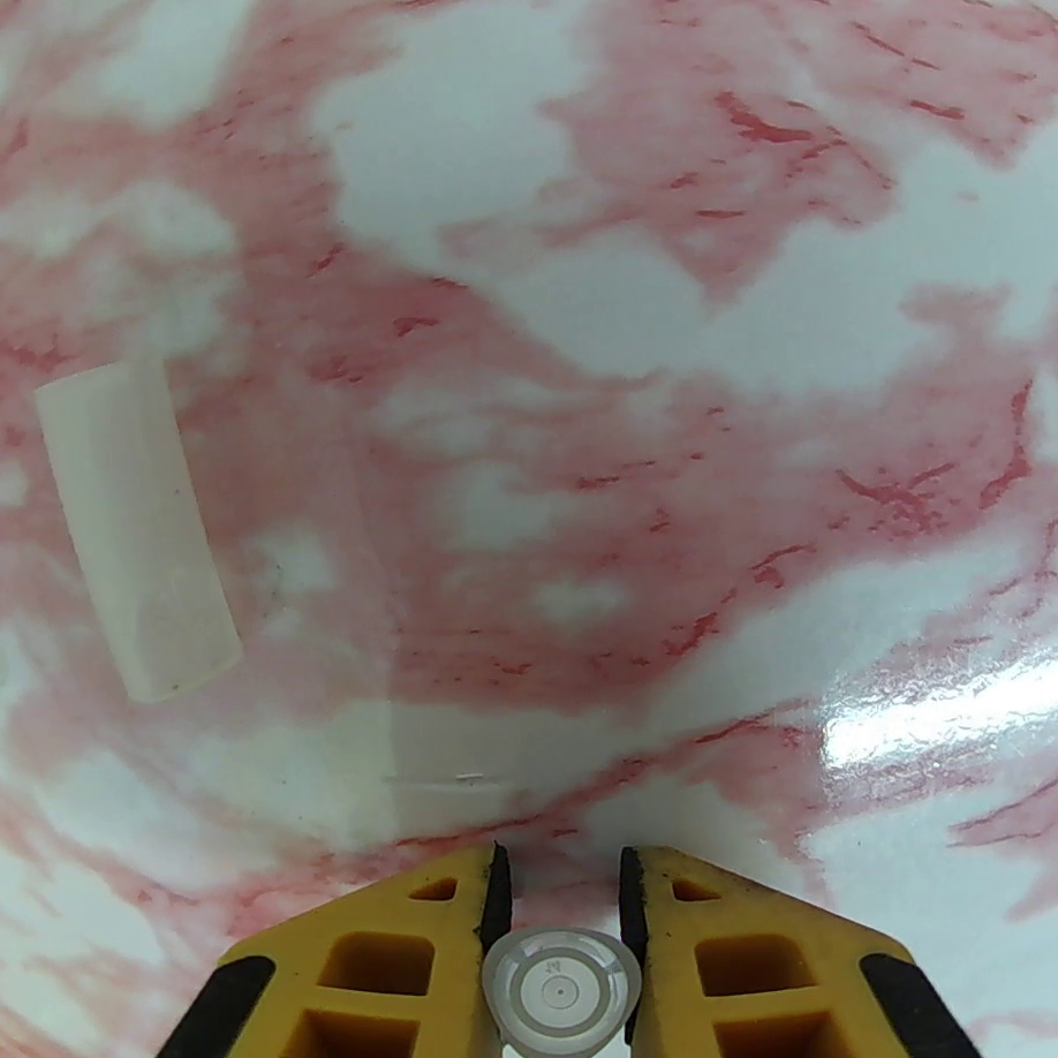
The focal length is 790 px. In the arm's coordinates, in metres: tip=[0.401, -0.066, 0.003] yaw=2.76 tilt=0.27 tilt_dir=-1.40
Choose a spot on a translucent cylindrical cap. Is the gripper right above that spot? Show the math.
Translucent cylindrical cap: pixel (559, 987)
Where the gripper would land: (522, 853)
Offset right in the image ≈ 0.007 m
Offset up in the image ≈ 0.006 m (as if seen from straight overhead; perspective puts the point's pixel below the landing spot)
Image right, in the arm's axes = (cos(yaw), sin(yaw)) = (cos(2.76), sin(2.76)) = (-0.928, 0.372)
Image up, in the arm's axes = (-sin(yaw), cos(yaw)) = (-0.372, -0.928)
Move = offset right * image right + offset up * image up = 0.007 * (-0.928, 0.372) + 0.006 * (-0.372, -0.928) = (-0.009, -0.003) m
Target = tip + move = (0.401, -0.066) + (-0.009, -0.003) = (0.392, -0.069) m
Length of the move = sqrt((-0.009)^2 + (-0.003)^2) = 0.009 m
Lined up (within 0.02 m)? 0.009 < 0.02, so yes
